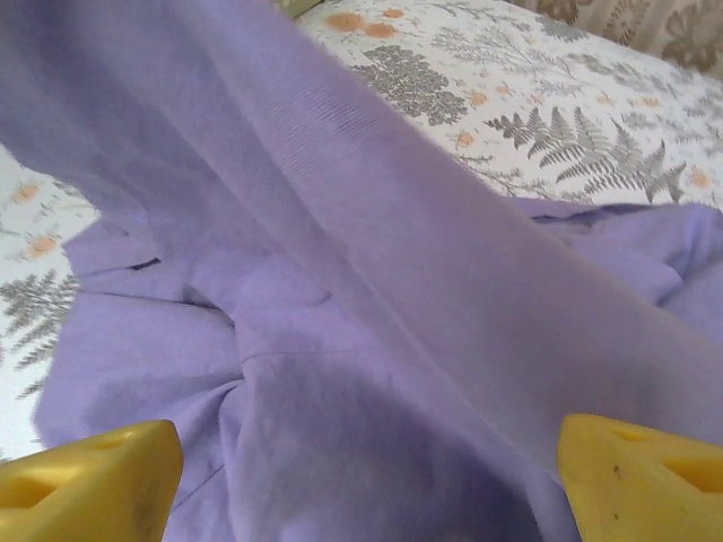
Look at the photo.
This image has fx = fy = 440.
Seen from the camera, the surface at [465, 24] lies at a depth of 46.0cm.
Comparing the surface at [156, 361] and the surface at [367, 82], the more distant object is the surface at [367, 82].
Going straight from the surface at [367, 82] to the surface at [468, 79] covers 9.3cm.
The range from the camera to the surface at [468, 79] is 40.3cm.
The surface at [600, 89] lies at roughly 39.7cm from the camera.
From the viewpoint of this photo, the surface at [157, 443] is 8.5cm away.
